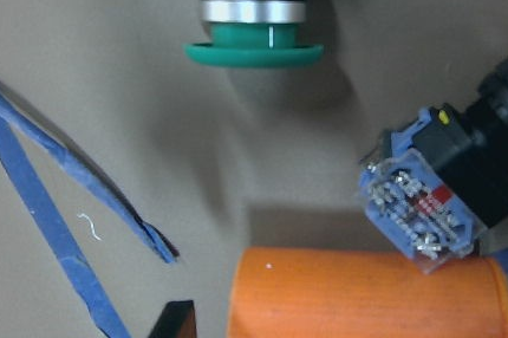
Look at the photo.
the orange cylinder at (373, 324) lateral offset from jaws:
right 0.004 meters
